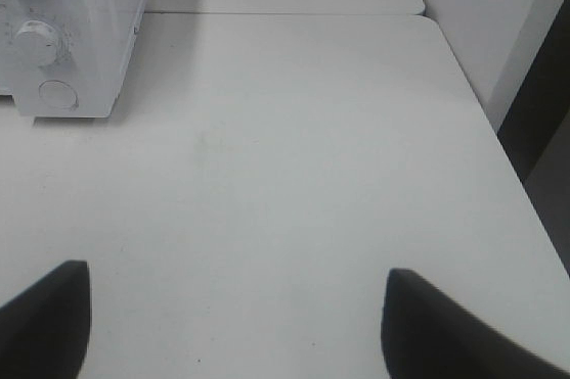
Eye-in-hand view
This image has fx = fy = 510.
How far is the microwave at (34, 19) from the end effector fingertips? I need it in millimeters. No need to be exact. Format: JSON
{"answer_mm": 400}

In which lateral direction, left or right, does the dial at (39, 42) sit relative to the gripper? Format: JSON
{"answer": "left"}

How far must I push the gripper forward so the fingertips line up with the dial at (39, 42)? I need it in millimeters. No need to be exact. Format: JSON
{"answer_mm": 354}

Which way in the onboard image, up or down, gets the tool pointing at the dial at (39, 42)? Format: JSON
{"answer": "up"}

